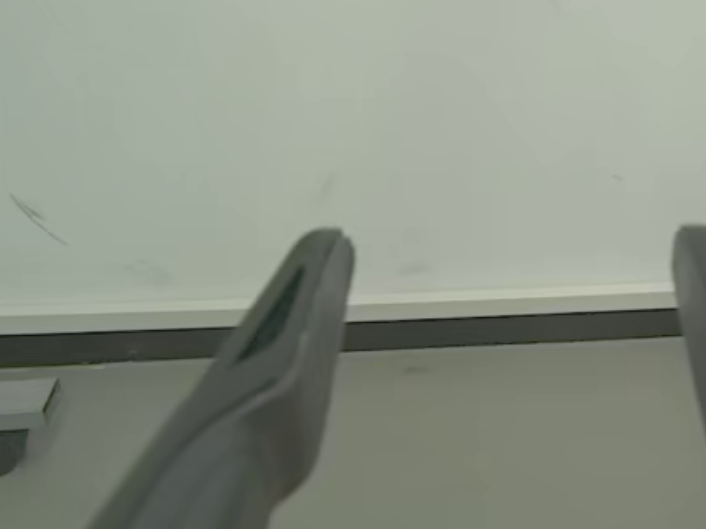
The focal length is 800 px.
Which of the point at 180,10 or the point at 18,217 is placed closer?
the point at 180,10

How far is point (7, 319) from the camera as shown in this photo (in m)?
0.829

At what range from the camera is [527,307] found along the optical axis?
794 mm

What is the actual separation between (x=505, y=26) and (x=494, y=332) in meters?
0.326

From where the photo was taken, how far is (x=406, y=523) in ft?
2.228

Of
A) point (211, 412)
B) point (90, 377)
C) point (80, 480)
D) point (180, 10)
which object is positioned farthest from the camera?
point (90, 377)

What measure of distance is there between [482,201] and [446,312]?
127mm

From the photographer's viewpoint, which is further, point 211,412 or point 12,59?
point 12,59

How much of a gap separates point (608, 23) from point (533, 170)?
15.2cm

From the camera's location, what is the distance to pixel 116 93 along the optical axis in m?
0.701

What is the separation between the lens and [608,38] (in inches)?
25.23

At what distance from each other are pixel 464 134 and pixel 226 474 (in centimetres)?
64.7

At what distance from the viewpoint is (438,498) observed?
2.285 ft

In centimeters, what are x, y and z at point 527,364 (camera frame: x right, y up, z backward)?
(18.0, -10.4, -81.5)

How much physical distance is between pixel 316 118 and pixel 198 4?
0.133 m

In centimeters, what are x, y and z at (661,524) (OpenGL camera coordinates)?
(25.6, -21.9, -64.9)

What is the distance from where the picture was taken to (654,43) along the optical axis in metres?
0.639

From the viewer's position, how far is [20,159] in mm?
741

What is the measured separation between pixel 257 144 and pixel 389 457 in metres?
0.304

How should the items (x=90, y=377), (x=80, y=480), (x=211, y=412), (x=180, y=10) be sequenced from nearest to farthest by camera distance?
(x=211, y=412), (x=180, y=10), (x=80, y=480), (x=90, y=377)

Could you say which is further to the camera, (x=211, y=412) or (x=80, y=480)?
(x=80, y=480)

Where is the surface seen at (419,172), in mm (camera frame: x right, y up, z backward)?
(61, 85, -725)

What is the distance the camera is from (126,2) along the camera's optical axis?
65.5 cm
